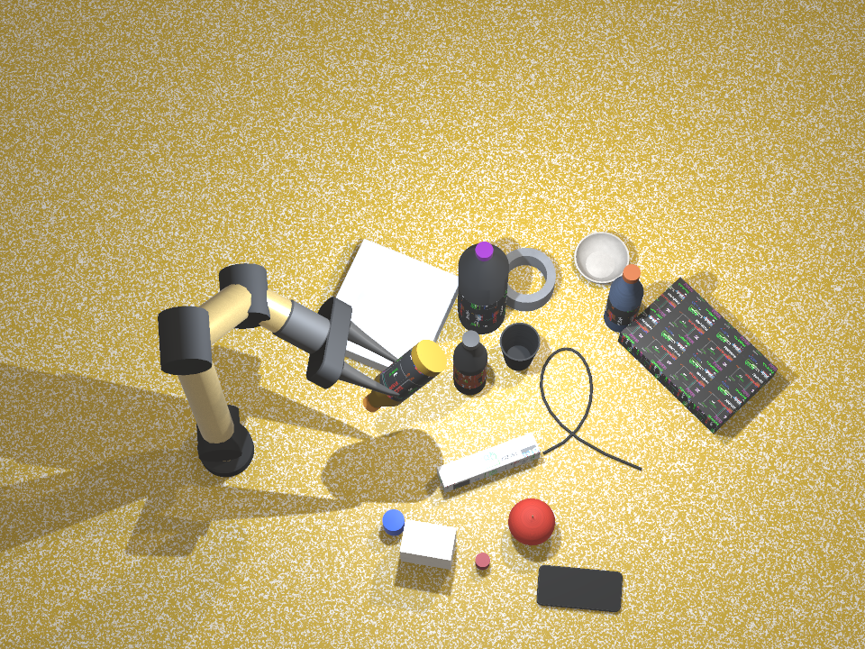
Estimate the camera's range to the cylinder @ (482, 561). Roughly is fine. Close to 10 feet.
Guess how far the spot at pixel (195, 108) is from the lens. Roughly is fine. The spot at pixel (195, 108) sits about 11 feet away.
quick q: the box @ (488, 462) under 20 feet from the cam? yes
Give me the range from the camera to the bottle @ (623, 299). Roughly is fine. I'd estimate 10 feet.
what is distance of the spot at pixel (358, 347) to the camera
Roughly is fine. Approximately 10 feet.
